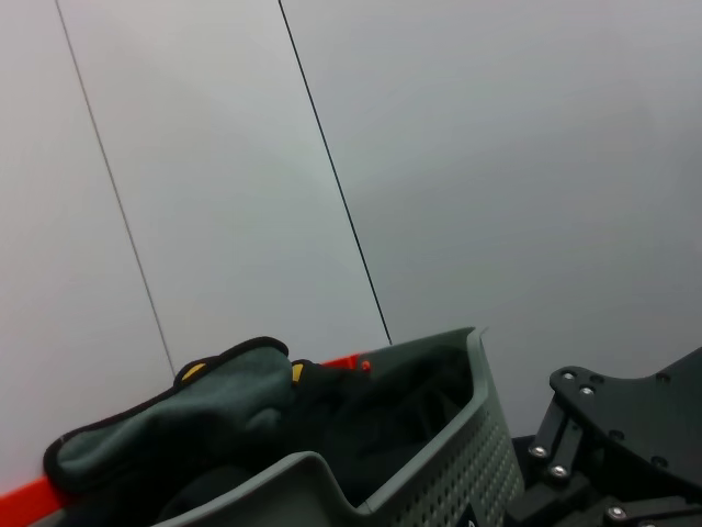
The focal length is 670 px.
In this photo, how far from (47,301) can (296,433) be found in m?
0.199

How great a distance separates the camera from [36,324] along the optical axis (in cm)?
46.4

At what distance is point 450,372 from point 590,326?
0.404 m

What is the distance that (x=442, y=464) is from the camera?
13.90 inches

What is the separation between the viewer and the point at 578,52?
30.28 inches

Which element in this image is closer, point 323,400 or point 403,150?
point 323,400

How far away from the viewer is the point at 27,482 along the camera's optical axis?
1.393ft

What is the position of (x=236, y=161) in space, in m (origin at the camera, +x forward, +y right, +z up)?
(0.706, -0.113, 0.111)

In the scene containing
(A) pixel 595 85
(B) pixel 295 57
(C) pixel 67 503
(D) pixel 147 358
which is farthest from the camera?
(B) pixel 295 57

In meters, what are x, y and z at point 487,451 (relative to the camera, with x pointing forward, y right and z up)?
(0.411, 0.088, -0.113)

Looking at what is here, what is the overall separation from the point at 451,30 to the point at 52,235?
543 mm

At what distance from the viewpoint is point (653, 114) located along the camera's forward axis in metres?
0.744

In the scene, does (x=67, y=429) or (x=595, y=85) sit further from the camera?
(x=595, y=85)

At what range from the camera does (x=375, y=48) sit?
2.800ft

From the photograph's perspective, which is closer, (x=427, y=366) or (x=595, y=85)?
(x=427, y=366)

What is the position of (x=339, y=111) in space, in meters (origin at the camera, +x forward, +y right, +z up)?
(0.874, -0.006, 0.203)

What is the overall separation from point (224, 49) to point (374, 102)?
8.14 inches

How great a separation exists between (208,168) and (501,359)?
416 millimetres

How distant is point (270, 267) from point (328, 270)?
110 millimetres

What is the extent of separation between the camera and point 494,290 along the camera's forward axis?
2.675ft

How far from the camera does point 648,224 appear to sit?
752 mm

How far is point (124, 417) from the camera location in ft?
1.533

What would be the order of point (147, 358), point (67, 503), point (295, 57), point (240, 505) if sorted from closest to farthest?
point (240, 505), point (67, 503), point (147, 358), point (295, 57)
